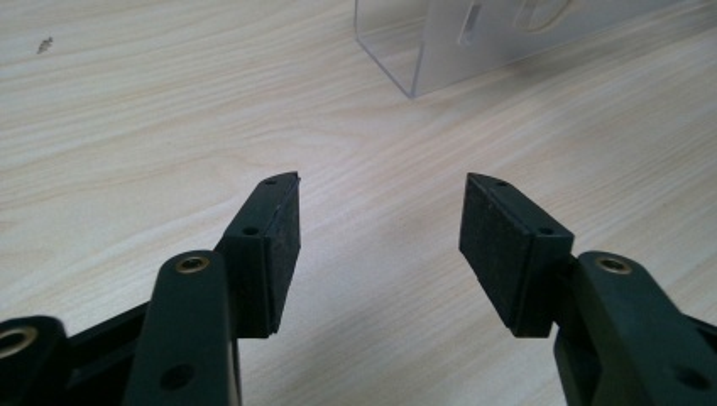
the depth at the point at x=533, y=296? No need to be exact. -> around 3 inches
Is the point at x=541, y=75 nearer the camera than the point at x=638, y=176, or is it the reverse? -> the point at x=638, y=176
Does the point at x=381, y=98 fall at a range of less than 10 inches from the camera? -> yes
